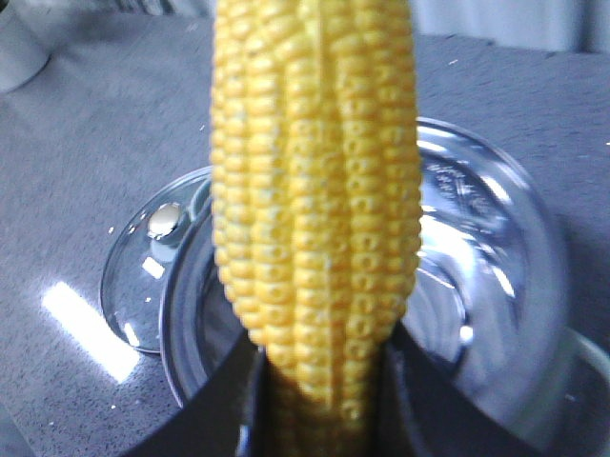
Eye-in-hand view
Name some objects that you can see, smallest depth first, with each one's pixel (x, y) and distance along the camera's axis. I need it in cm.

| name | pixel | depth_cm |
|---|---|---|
| stainless steel bowl | [559, 264] | 22.6 |
| glass pot lid | [137, 267] | 51.6 |

